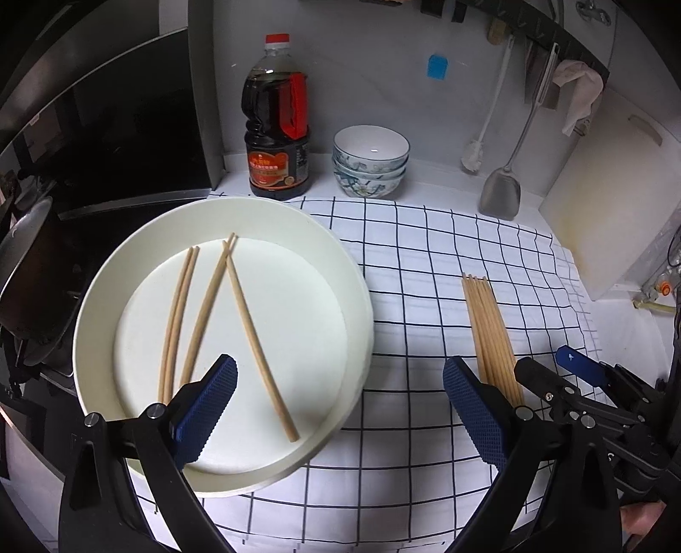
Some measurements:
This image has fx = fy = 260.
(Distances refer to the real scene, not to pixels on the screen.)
Prompt: So how far is the point at 223,320 from the point at 220,166?
Response: Straight line: 32.4 cm.

Prompt: How far is the point at 223,320 from me, looking through this camera?
Response: About 24.0 cm.

Prompt: What is the depth value of the point at 375,221?
Response: Somewhere near 36.4 cm.

Prompt: What's the range from the camera to the point at 220,166?
Response: I'd estimate 41.1 cm.

Prompt: From the camera, how far is the point at 371,365?
Response: 25.3 cm, roughly.

Prompt: Could you estimate how far the point at 459,485 is from the camera?
Response: The point at 459,485 sits about 17.9 cm away.

Prompt: Estimate the camera's range to the point at 400,394.
Response: Looks like 23.8 cm.

Prompt: Estimate the real-world distance between the point at 459,485 and the point at 443,275.
Response: 26.1 cm or so.

